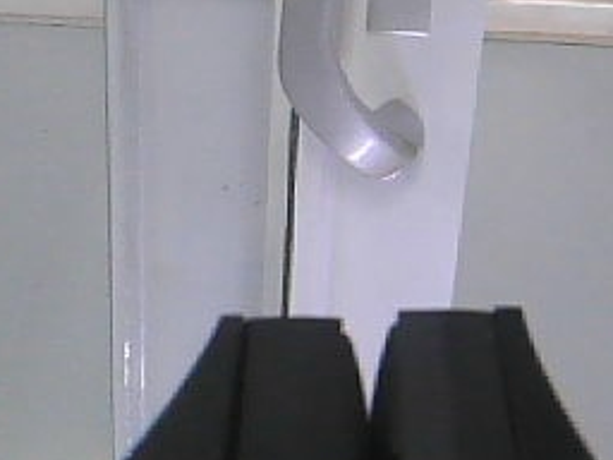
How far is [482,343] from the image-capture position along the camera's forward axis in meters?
0.106

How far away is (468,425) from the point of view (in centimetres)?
9.6

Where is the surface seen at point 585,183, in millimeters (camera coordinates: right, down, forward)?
(499, -83, 2114)

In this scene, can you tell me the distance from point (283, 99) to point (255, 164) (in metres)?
0.035

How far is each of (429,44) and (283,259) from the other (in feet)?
0.424

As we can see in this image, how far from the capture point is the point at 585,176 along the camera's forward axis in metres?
2.132

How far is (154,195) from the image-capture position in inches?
21.70

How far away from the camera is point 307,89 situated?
464 mm

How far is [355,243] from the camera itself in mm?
552

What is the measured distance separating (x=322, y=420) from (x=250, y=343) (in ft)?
0.045

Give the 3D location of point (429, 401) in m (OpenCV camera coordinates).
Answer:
(0.010, 0.014, 0.098)

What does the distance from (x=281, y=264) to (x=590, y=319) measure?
1.257 metres

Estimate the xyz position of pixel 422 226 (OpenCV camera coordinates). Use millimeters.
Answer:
(53, -2, 546)

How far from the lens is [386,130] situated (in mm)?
502

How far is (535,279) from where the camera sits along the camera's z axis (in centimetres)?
183.9

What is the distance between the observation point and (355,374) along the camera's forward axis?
107 millimetres

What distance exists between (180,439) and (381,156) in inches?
15.77

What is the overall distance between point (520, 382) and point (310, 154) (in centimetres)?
43.5
